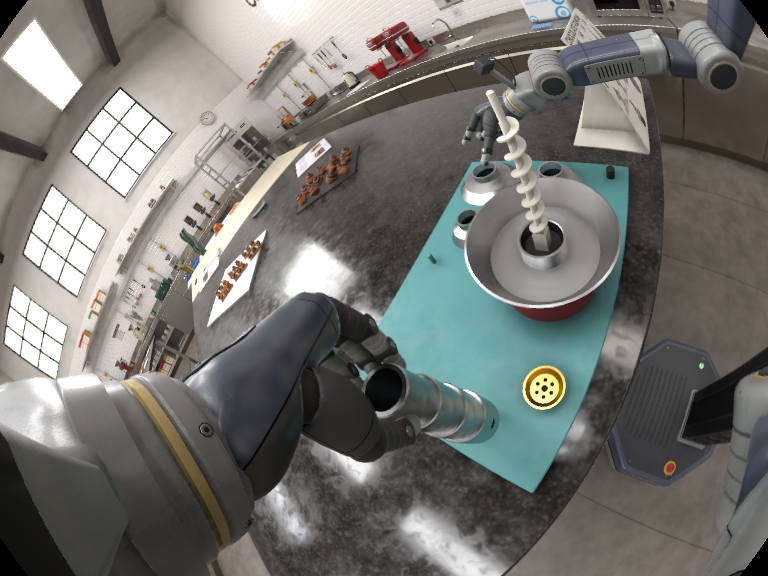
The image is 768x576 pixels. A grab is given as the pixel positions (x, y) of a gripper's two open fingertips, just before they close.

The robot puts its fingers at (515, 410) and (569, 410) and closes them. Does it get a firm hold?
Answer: No

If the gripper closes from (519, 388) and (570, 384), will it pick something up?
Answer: Yes

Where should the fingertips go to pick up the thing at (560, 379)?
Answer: [[518, 401], [570, 377]]

